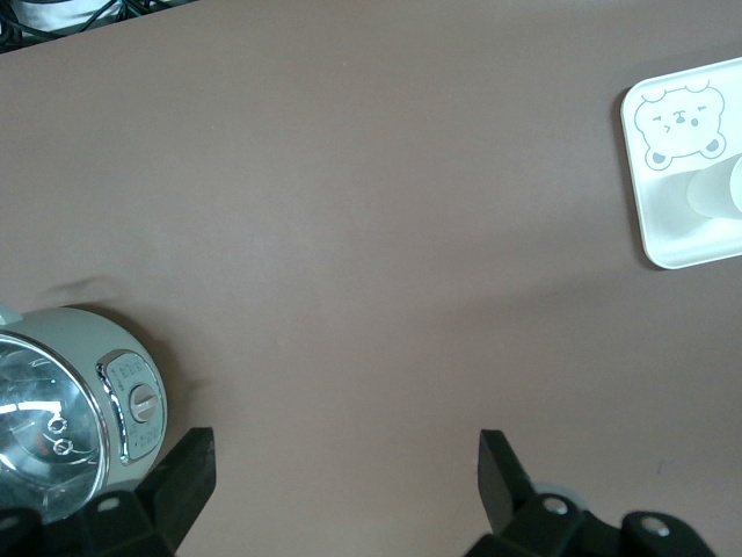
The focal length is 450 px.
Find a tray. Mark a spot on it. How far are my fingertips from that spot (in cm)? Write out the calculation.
Where the fingertips would meet: pixel (346, 453), depth ≈ 16.4 cm
Tray: pixel (684, 238), depth ≈ 52.9 cm
Ahead = object depth - fingertip depth = 52.9 - 16.4 = 36.5 cm
Right of the fingertips ≈ 37.8 cm
Down from the fingertips ≈ -11.6 cm
Total distance = √(ahead² + right² + down²) = √(36.5² + 37.8² + (-11.6)²) = 53.8 cm
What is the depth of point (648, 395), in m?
0.550
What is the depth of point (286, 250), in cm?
55.1
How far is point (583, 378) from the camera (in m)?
0.551
